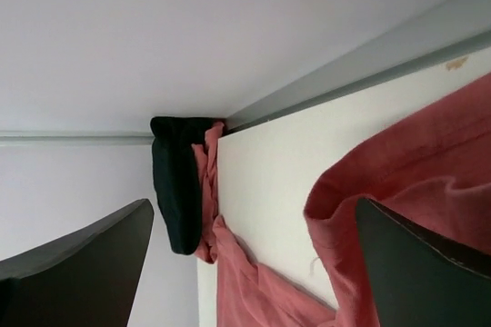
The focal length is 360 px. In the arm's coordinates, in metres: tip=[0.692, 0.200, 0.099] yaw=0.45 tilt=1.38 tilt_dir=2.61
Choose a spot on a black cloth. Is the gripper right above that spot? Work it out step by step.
Black cloth: pixel (176, 183)
Where the gripper would land: (340, 207)
Gap right in the image ≈ -0.406 m
Gap up in the image ≈ 0.022 m
Image right, in the arm's axes = (cos(yaw), sin(yaw)) = (cos(0.45), sin(0.45)) = (0.900, 0.435)
Image up, in the arm's axes = (-sin(yaw), cos(yaw)) = (-0.435, 0.900)
Move = gap right * image right + gap up * image up = -0.406 * (0.900, 0.435) + 0.022 * (-0.435, 0.900) = (-0.375, -0.157) m
New position = tip + move = (0.692, 0.200) + (-0.375, -0.157) = (0.317, 0.043) m
Length of the move = sqrt((-0.375)^2 + (-0.157)^2) = 0.407 m
Lined up (within 0.02 m)? 0.407 >= 0.02, so no
